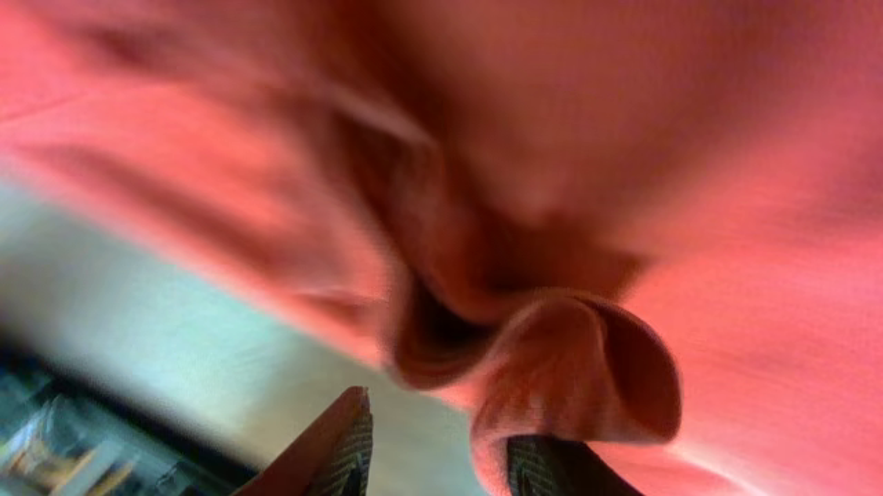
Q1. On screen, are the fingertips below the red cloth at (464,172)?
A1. yes

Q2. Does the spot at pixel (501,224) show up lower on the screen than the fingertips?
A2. no

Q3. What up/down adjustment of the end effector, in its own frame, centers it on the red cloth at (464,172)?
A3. 4.3 centimeters up

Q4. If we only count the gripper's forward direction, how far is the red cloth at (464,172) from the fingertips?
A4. 3.0 centimeters

